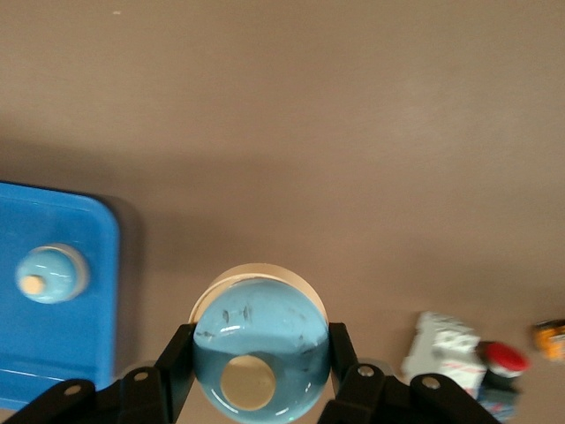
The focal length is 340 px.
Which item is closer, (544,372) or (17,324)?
(544,372)

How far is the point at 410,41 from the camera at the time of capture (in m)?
0.315

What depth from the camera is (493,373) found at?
0.351 metres

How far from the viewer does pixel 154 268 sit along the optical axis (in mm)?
374

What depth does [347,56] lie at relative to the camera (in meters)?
0.321

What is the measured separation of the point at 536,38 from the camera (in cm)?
30.8

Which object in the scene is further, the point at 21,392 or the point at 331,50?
the point at 21,392

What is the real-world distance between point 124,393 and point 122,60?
1.079ft

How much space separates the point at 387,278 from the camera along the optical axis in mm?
359

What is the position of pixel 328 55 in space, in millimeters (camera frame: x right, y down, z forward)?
(42, -150, 322)

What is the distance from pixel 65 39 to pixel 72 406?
0.363 m

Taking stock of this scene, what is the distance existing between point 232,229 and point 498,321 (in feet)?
0.982

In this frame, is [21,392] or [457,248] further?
[21,392]

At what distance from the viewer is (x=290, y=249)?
0.360m

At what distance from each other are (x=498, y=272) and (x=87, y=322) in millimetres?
454

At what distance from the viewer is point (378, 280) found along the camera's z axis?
1.183 ft

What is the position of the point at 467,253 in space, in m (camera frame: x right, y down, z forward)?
(0.188, 0.041, 0.349)
